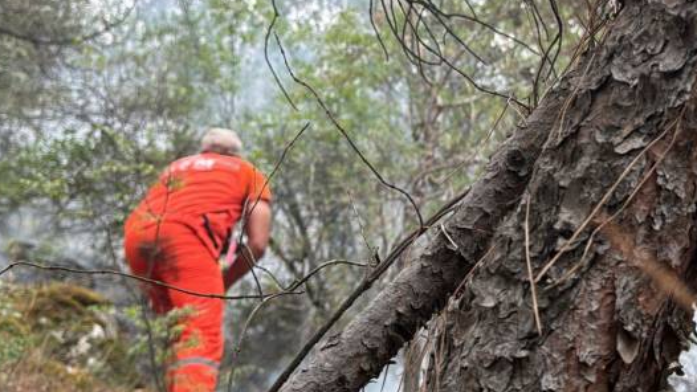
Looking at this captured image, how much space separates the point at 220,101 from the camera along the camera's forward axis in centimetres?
1170

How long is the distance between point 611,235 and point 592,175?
0.09 m

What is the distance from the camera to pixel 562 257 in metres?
1.05

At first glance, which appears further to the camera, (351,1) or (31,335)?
(351,1)

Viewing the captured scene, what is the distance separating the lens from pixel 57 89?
10590 millimetres

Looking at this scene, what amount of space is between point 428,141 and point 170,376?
3209 mm

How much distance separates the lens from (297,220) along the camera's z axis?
31.1 feet

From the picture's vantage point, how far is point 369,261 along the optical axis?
55.7 inches

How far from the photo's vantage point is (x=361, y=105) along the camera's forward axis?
27.8 feet

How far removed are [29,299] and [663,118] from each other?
20.3 ft

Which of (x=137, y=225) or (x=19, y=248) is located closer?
(x=137, y=225)

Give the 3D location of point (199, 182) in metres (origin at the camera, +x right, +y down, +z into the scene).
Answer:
(-0.85, -0.09, 4.64)

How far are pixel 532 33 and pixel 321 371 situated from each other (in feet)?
19.7

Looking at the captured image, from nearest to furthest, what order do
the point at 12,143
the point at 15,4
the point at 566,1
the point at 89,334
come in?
1. the point at 566,1
2. the point at 89,334
3. the point at 15,4
4. the point at 12,143

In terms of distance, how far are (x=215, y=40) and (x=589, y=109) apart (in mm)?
10615

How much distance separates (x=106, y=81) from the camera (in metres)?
11.2

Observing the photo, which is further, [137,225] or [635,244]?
[137,225]

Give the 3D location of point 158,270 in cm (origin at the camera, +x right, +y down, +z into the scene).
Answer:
(-105, 41, 456)

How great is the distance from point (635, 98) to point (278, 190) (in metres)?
8.71

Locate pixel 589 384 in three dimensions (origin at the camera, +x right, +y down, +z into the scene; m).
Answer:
(0.32, 0.25, 1.00)

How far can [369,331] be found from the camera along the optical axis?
126 centimetres

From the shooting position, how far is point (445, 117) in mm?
7724

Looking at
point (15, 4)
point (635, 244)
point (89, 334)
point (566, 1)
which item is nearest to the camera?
point (635, 244)
